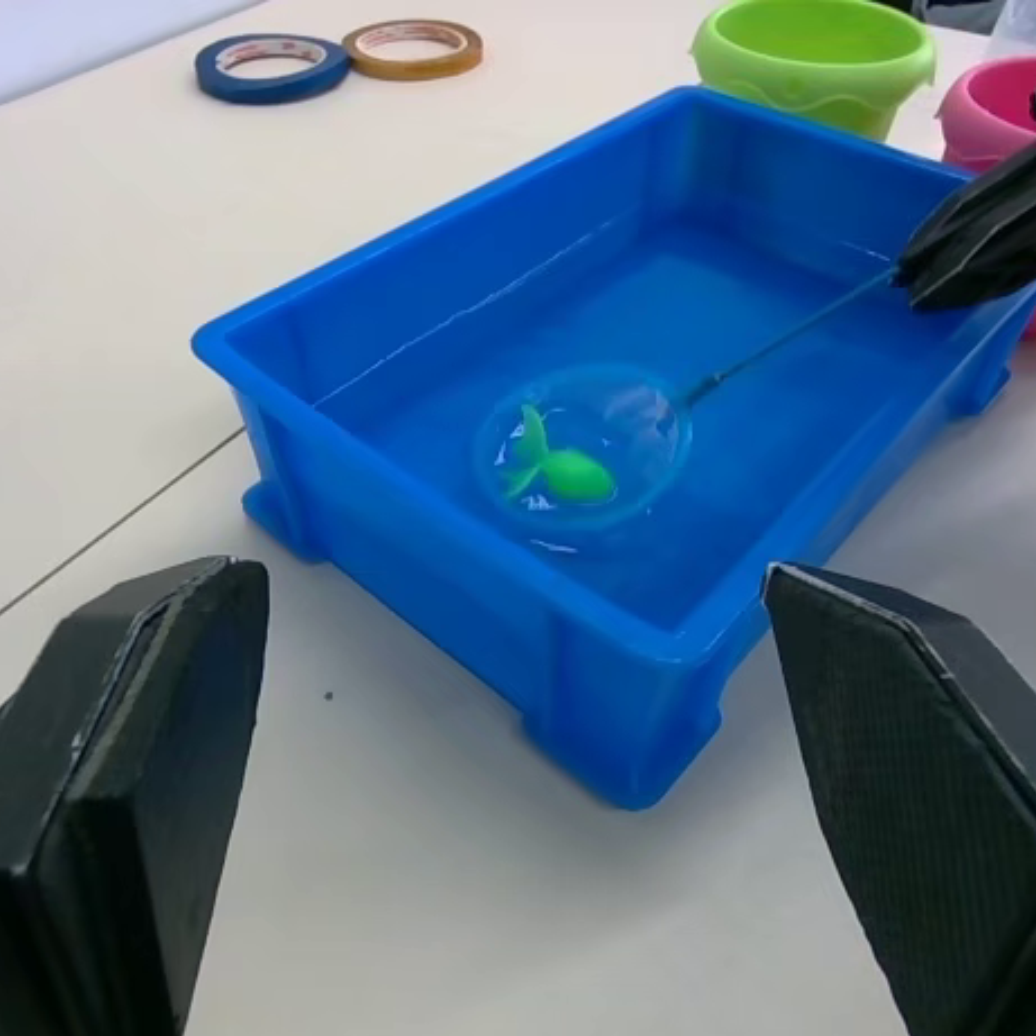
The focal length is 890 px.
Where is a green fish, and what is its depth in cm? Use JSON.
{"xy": [576, 477], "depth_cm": 28.4}
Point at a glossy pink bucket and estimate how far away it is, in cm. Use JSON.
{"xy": [985, 117], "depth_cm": 30.1}
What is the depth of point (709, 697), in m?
0.218
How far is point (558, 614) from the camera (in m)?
0.191
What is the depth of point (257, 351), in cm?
26.4
